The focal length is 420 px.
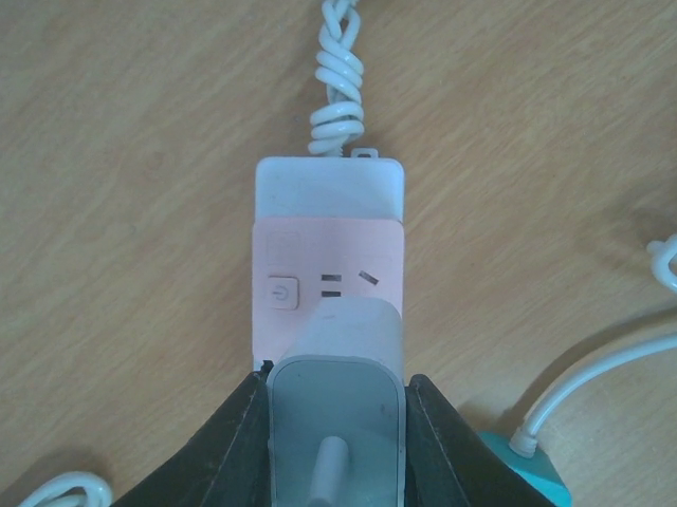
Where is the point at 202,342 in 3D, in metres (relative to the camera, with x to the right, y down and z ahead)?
(-0.085, 0.059, 0.264)

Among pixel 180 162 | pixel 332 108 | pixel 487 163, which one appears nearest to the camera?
pixel 332 108

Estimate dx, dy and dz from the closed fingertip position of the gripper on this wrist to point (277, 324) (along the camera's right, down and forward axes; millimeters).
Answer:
(-23, -5, 68)

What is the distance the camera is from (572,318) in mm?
233

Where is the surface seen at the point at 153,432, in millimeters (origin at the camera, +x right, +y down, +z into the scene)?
(-120, 121, 273)

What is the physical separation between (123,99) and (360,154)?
155 millimetres

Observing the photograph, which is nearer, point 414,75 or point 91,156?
point 414,75

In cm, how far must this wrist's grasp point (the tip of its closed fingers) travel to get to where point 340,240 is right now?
7.3

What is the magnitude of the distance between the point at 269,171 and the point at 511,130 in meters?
0.136

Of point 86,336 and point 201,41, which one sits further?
point 86,336

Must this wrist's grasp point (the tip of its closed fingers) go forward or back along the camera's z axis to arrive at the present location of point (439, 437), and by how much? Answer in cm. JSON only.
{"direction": "back", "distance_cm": 3.0}

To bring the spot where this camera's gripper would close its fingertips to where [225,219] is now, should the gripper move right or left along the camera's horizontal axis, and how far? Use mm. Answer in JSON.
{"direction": "left", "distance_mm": 68}

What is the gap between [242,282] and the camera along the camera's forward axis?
10.15 inches

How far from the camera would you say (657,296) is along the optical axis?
226 millimetres

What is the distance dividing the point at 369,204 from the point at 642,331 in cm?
16.9

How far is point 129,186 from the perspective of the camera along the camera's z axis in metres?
0.264

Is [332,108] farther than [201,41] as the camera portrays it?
No

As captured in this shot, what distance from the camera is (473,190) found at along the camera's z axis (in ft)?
0.774

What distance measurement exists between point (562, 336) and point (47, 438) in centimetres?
34.2

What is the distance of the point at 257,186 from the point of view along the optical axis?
0.223 m

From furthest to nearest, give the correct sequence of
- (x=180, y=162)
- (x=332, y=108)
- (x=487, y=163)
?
1. (x=180, y=162)
2. (x=487, y=163)
3. (x=332, y=108)

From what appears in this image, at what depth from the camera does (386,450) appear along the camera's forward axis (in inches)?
3.26

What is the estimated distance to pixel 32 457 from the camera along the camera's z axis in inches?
11.28

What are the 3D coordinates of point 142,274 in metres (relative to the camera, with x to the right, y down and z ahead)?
(-0.124, 0.015, 0.267)

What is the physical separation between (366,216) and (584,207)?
0.123m

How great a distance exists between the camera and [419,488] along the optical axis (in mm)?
80

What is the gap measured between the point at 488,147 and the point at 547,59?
0.185 feet
